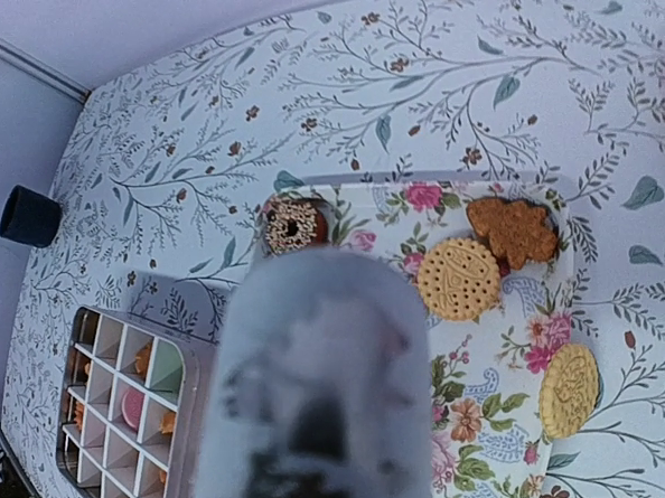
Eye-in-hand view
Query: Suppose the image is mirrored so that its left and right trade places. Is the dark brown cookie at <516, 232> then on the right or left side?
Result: left
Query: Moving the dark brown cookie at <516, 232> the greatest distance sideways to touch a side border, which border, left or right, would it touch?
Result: left
